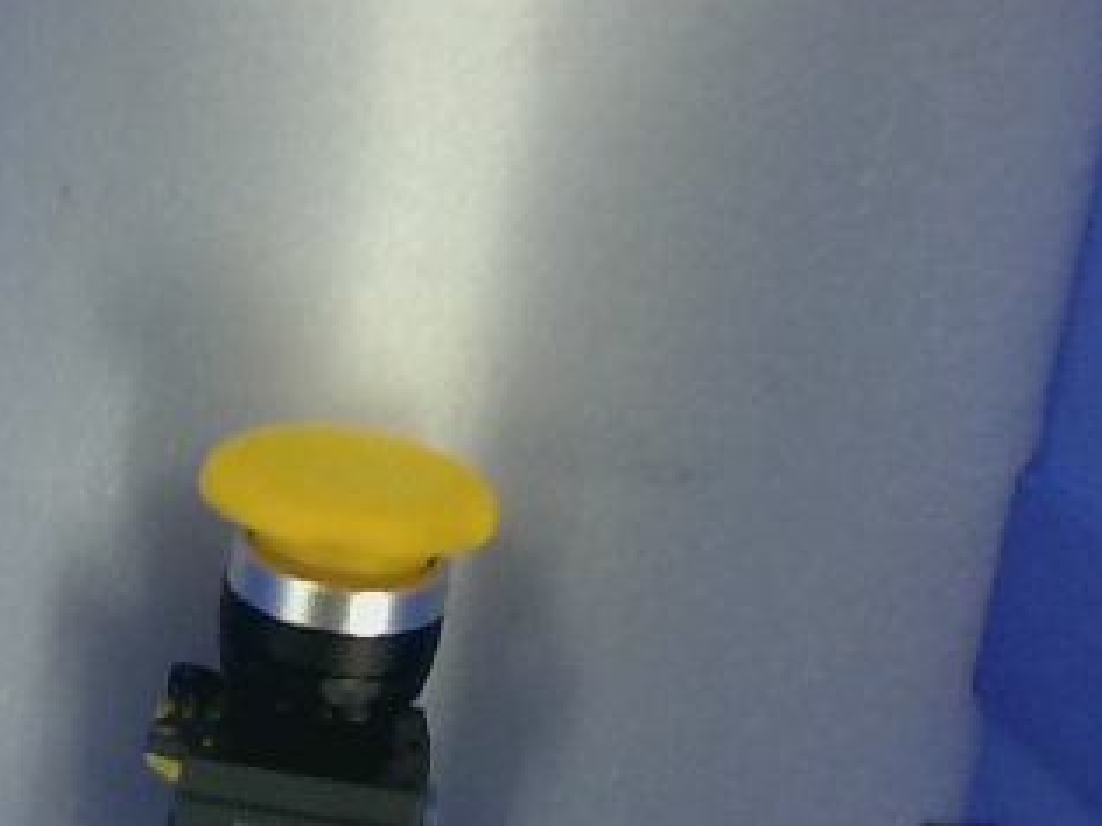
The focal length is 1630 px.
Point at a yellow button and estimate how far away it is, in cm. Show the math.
Pixel: (358, 509)
Edge pixels: (205, 470), (484, 539)
Apparent size = √((484 - 205)² + (539 - 470)²) = 287 px
True size ≈ 3.9 cm
Distance from the camera = focal length × true size / apparent size = 1630 × 3.9 / 287 = 22.1 cm
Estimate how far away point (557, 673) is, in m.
0.248
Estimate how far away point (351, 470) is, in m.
0.228
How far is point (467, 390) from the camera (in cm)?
24.4
